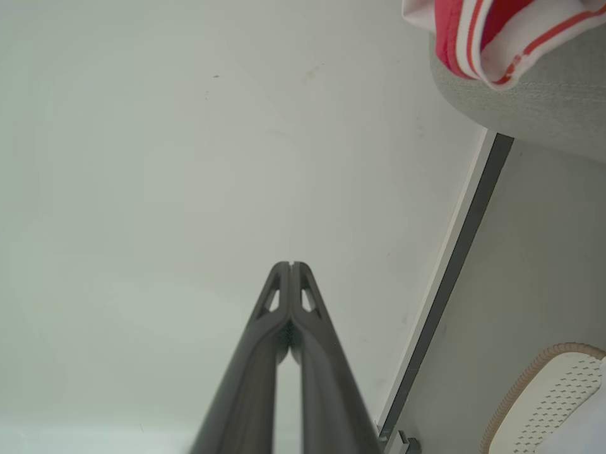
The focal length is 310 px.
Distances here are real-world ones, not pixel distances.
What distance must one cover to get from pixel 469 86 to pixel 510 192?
460mm

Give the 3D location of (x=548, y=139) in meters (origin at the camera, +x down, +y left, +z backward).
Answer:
(-0.072, -0.201, -0.255)

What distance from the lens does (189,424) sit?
2.963ft

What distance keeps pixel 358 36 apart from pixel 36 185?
2.209ft

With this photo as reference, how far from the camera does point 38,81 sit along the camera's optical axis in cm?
52.2

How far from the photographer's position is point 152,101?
1.824 feet

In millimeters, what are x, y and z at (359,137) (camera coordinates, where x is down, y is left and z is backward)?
(-172, -108, -611)

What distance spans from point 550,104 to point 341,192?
447 millimetres

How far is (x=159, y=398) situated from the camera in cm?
84.8

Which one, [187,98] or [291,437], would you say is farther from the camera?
[291,437]

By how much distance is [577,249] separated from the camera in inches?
19.51

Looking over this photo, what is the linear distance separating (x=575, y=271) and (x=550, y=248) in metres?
0.06

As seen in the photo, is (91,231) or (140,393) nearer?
(91,231)

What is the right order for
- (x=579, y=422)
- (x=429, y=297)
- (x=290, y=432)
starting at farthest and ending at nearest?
1. (x=290, y=432)
2. (x=429, y=297)
3. (x=579, y=422)

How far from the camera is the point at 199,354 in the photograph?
795 mm

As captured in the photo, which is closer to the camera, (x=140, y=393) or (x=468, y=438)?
(x=468, y=438)

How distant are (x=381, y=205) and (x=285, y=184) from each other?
212 millimetres

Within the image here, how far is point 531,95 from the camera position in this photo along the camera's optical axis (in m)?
0.23

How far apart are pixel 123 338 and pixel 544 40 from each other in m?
0.92

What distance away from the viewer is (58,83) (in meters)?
0.53

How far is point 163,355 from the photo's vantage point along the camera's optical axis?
78.8 centimetres

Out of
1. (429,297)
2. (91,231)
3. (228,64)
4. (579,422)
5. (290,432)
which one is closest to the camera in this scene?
(579,422)

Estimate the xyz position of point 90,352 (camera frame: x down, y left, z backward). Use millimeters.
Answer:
(336, 569, -763)
